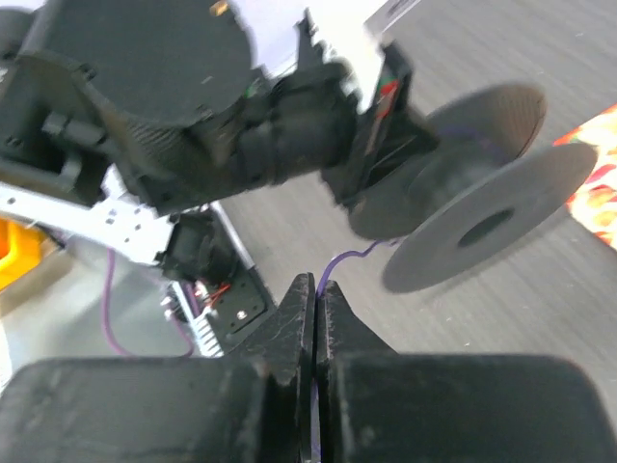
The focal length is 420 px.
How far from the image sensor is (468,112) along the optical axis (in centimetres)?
29.8

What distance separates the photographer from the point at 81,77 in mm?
128

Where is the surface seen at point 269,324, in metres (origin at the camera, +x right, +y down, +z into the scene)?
(-0.009, 0.022, 0.099)

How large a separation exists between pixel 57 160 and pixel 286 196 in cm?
44.6

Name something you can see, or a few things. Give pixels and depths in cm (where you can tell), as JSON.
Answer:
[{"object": "cable", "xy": [325, 276]}, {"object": "spool", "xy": [481, 207], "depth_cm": 28.3}]

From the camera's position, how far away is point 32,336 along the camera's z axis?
73.2cm

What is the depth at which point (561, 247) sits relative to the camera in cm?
46.5

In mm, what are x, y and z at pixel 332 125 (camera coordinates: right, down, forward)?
(12, -55, 217)

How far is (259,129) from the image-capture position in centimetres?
20.5

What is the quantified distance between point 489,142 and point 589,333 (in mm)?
255

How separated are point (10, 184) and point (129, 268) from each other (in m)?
0.528

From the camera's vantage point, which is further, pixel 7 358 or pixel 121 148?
pixel 7 358

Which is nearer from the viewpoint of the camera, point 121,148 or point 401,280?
point 121,148

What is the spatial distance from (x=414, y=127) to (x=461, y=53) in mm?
418

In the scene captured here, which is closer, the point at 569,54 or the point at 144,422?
the point at 144,422

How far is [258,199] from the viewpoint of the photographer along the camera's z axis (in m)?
0.650

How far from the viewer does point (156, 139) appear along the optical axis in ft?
0.461

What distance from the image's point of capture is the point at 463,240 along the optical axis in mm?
324
